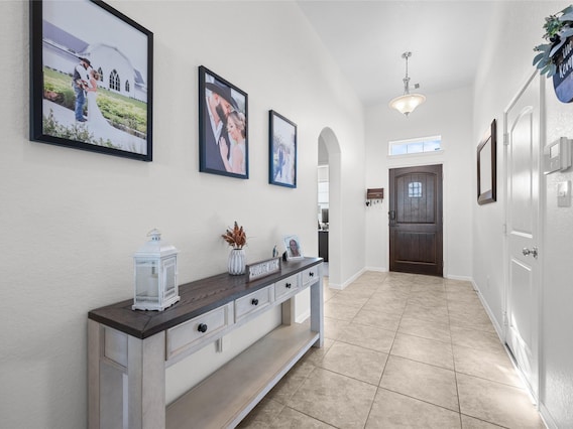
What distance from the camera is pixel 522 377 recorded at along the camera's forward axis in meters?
1.86

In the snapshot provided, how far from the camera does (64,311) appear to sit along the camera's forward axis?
106 centimetres

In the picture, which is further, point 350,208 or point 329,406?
point 350,208

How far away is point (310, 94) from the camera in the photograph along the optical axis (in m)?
3.08

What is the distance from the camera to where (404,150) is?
524 cm

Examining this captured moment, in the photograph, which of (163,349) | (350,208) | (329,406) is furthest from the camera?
(350,208)

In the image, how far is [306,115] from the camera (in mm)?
2986

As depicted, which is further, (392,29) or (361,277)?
(361,277)

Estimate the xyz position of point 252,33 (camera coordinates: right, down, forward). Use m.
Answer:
(-0.27, -1.45, 2.13)

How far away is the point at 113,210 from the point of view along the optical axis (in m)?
1.22

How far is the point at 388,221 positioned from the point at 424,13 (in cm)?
340

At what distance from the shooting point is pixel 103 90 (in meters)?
1.16

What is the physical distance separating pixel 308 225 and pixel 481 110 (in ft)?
9.79

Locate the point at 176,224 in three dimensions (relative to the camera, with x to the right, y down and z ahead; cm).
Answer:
(-62, 5, 151)

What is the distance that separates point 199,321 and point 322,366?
4.34 feet

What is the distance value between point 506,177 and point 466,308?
180cm

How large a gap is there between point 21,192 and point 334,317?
283 centimetres

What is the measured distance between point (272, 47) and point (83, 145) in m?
1.92

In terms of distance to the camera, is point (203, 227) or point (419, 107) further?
point (419, 107)

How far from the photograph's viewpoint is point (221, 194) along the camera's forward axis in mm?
1811

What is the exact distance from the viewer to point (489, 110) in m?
3.09

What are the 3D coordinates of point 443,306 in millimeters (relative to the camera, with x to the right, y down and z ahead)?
(2005, 1178, 3356)

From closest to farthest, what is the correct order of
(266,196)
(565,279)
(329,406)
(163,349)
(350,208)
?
1. (163,349)
2. (565,279)
3. (329,406)
4. (266,196)
5. (350,208)
